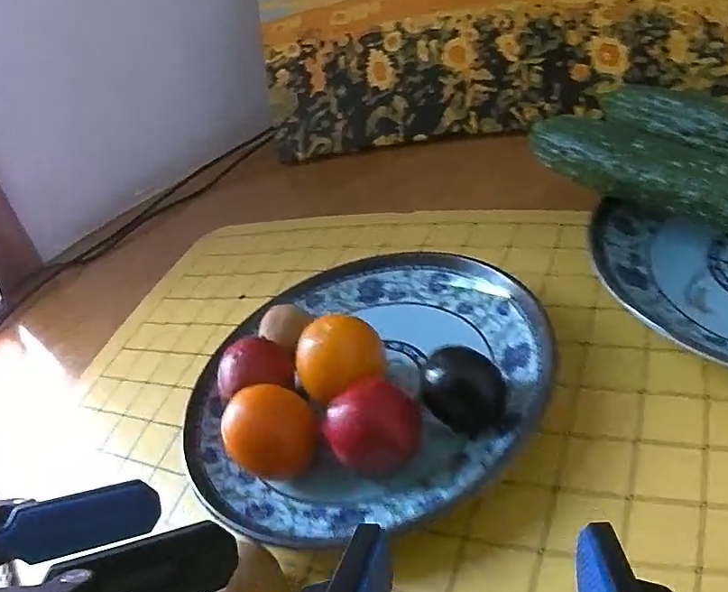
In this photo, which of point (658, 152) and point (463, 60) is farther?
point (463, 60)

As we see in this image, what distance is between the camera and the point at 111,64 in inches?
18.88

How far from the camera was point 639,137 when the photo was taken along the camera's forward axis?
0.725 feet

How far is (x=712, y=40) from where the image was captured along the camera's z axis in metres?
0.311

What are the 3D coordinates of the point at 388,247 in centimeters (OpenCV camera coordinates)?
(1.3, -2.6, 30.1)

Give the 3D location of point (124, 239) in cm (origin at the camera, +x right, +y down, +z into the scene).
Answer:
(-22.5, -5.9, 48.5)

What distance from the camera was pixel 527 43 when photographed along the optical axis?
1.205ft

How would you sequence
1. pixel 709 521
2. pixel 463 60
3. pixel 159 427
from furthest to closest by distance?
pixel 463 60 → pixel 159 427 → pixel 709 521

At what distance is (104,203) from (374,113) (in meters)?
0.306

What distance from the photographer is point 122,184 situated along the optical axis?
538 mm

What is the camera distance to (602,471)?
15.6cm

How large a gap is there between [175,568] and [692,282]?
21.6 centimetres

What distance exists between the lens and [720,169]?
190mm

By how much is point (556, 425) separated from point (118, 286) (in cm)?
34.5

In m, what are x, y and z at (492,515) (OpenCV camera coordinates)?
(0.038, 0.067, 0.157)

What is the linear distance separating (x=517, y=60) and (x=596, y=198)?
146mm

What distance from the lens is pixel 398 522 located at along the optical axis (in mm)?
152

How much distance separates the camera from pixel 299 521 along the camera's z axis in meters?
0.168

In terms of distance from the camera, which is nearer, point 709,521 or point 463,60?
point 709,521

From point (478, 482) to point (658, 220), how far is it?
17.0cm

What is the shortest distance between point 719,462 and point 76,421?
305mm

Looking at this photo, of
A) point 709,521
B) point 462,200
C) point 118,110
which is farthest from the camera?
point 118,110

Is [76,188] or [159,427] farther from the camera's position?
[76,188]
